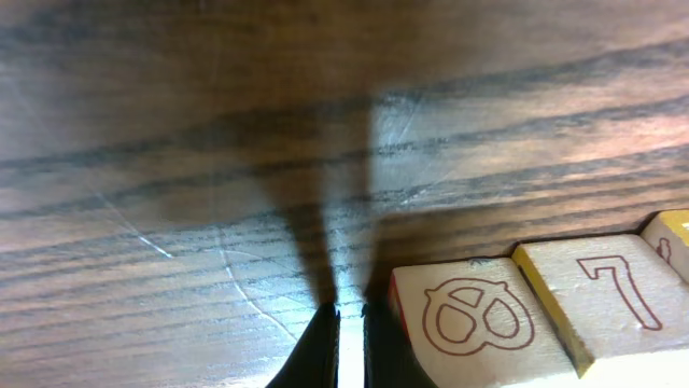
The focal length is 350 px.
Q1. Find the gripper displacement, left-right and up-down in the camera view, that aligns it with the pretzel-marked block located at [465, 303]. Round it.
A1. Needs 0.03 meters right and 0.02 meters up to point at the pretzel-marked block located at [465, 303].

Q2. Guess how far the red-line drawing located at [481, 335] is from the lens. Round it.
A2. I'd say 0.07 meters.

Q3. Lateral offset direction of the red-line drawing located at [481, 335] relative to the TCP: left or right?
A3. My answer: right.

